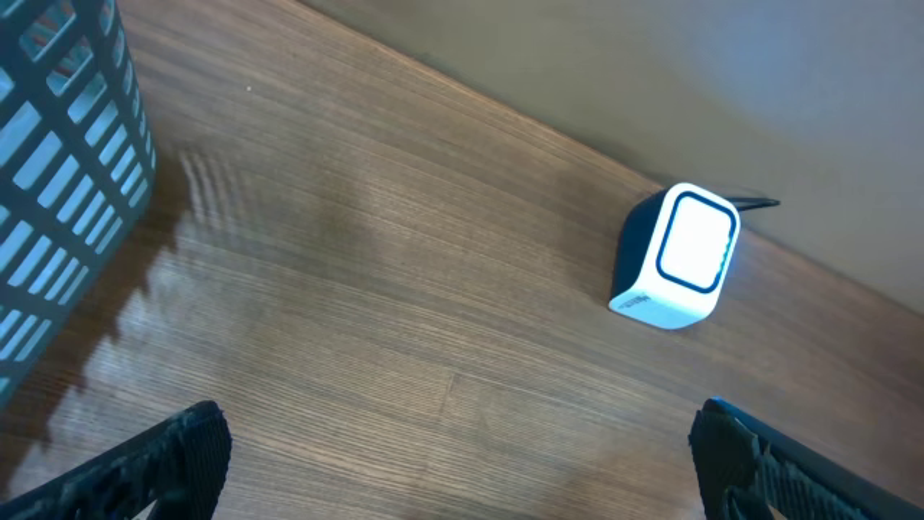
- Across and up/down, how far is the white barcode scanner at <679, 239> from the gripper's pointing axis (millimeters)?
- 197 mm right and 97 mm down
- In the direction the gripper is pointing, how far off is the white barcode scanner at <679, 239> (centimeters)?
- 32.0 cm
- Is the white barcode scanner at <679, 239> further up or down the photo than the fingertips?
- up
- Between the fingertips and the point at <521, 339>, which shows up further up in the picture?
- the point at <521, 339>
